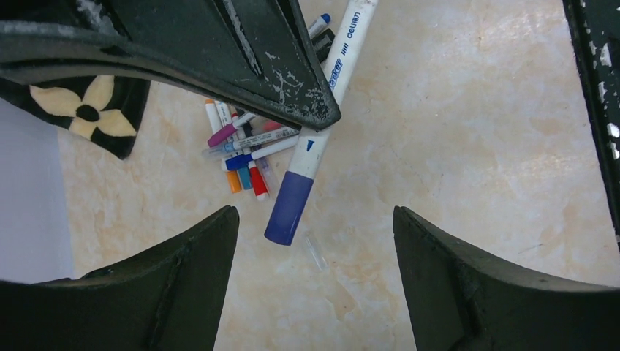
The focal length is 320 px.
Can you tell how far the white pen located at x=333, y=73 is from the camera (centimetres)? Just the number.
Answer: 13.8
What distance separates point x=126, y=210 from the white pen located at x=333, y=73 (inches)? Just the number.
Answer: 17.6
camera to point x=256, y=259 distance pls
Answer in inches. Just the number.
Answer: 14.9
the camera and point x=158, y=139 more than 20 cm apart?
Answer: Yes
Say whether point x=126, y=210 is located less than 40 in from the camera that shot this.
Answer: Yes
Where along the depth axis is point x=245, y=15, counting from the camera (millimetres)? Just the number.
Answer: 114
